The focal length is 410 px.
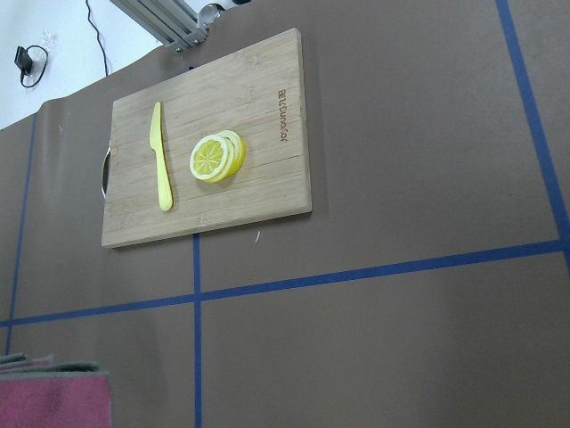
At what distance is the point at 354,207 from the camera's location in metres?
0.438

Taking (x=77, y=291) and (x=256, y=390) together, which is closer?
(x=256, y=390)

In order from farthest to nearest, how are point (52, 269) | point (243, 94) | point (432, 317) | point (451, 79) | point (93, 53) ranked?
point (93, 53), point (52, 269), point (243, 94), point (451, 79), point (432, 317)

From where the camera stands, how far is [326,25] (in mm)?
511

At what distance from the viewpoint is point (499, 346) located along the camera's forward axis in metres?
0.346

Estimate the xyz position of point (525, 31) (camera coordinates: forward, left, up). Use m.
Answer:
(0.395, -0.231, 0.175)

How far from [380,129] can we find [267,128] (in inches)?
5.34

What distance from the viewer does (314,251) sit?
0.447 m

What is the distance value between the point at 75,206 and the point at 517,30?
653mm

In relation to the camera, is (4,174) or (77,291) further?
(4,174)

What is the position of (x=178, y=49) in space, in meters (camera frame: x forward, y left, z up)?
(0.618, 0.161, 0.245)

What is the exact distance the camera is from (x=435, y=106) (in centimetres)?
42.1

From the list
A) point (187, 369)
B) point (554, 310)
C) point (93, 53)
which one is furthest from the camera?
point (93, 53)

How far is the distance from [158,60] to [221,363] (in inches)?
18.30

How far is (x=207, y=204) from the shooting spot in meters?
0.514

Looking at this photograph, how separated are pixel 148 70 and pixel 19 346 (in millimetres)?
486

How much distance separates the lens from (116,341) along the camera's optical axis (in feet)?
1.825

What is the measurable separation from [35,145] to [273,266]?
1.901ft

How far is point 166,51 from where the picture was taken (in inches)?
25.29

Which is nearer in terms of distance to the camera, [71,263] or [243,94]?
[243,94]

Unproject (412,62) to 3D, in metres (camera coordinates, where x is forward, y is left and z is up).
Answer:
(0.445, -0.137, 0.162)

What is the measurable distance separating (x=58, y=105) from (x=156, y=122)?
0.301 meters

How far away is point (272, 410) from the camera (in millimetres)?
428
